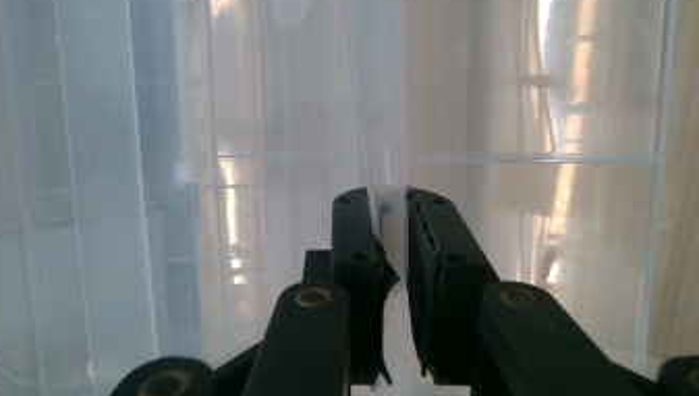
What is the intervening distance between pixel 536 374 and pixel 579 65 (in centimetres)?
23.5

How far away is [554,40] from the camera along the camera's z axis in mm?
251

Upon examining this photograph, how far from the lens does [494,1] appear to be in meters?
0.27

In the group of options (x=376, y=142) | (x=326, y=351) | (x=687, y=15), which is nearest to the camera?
(x=326, y=351)

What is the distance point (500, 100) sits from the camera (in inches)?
10.76

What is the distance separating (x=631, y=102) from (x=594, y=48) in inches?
1.36

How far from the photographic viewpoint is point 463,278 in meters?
0.08

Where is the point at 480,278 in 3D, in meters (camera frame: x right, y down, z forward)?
(0.023, 0.014, 0.079)

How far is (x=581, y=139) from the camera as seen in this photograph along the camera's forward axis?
0.25 meters

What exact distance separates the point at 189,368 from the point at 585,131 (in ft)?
0.82

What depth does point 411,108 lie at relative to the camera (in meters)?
0.31

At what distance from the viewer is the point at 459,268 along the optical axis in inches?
3.11

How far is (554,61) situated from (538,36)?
17 millimetres

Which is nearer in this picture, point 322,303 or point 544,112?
point 322,303

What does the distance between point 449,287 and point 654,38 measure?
22.0cm

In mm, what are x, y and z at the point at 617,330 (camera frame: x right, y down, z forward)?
(150, 75, 253)

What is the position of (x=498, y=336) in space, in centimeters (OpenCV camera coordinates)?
(2.2, 2.0, 6.6)

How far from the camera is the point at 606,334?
25.7 centimetres

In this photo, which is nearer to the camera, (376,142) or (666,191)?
(376,142)

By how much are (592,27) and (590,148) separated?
0.06m

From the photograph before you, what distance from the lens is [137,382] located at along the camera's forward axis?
0.188 ft

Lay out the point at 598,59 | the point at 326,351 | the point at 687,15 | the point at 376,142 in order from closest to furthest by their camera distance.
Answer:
the point at 326,351
the point at 376,142
the point at 687,15
the point at 598,59

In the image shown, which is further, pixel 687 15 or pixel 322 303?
pixel 687 15
